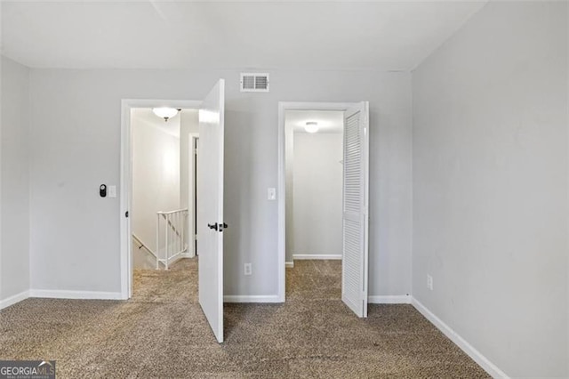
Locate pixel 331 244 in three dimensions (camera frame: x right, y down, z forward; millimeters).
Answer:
(824, 965, 5488)

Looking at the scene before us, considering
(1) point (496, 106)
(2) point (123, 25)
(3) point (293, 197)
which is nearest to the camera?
(1) point (496, 106)

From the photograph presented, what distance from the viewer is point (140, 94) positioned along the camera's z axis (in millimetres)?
3219

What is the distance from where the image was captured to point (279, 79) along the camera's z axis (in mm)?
3227

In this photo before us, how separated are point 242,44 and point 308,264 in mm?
3430

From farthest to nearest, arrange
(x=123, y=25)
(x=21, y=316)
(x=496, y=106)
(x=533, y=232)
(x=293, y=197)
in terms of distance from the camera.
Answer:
(x=293, y=197) > (x=21, y=316) > (x=123, y=25) > (x=496, y=106) > (x=533, y=232)

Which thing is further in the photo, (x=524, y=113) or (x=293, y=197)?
(x=293, y=197)

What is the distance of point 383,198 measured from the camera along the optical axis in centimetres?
323

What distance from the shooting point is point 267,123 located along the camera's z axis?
322cm

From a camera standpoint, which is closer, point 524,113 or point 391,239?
point 524,113

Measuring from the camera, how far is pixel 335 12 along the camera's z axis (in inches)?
85.2

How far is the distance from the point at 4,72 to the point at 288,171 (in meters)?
3.46

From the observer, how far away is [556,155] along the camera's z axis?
1547 mm

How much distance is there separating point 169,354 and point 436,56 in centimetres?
322

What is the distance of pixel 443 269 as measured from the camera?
2.60m

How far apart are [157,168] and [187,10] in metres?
4.15

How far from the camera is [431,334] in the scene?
252 cm

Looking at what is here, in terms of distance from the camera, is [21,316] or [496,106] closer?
[496,106]

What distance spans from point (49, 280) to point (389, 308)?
3.54 meters

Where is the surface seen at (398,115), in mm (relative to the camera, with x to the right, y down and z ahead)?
(1191, -774, 3240)

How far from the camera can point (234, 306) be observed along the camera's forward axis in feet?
10.2

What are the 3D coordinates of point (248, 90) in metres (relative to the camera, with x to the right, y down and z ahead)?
(-0.37, -1.03, 3.22)

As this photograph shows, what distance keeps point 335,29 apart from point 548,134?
5.16ft
